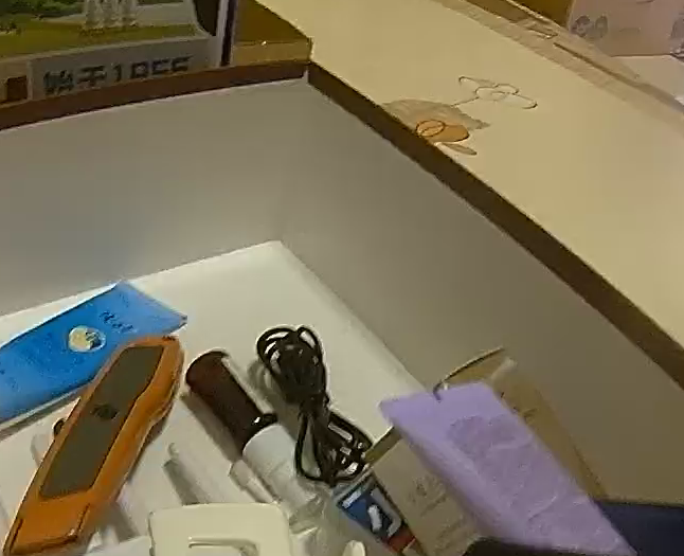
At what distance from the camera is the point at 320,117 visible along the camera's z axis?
0.405m

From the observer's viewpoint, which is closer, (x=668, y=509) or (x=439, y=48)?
(x=668, y=509)

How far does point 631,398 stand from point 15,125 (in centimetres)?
27.9

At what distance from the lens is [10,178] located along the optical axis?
33.4 cm

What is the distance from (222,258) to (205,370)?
0.375 feet

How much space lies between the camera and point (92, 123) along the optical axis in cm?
34.7

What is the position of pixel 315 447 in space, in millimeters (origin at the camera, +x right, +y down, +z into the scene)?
(-11, 69, 320)

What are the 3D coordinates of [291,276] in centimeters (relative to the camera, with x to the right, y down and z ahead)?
(-2.8, -0.1, 44.4)

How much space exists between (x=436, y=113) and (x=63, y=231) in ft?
1.268

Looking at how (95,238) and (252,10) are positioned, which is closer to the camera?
(95,238)

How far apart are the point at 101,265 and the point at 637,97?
66.2cm

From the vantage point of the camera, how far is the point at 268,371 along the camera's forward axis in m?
0.356

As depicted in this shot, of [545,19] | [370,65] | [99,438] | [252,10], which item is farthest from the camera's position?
[545,19]

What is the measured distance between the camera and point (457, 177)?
0.341 m

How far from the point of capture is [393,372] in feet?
1.313

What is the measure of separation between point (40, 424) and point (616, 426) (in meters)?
0.244

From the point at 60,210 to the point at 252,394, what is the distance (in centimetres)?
13.0

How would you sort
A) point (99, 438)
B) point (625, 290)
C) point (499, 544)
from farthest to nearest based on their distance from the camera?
point (625, 290) → point (99, 438) → point (499, 544)

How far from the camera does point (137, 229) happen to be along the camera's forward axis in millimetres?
400

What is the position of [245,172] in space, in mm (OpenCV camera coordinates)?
(-51, -58, 421)

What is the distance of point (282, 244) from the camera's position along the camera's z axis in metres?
0.465

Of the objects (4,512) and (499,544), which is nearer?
(499,544)

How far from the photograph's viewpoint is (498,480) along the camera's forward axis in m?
0.202
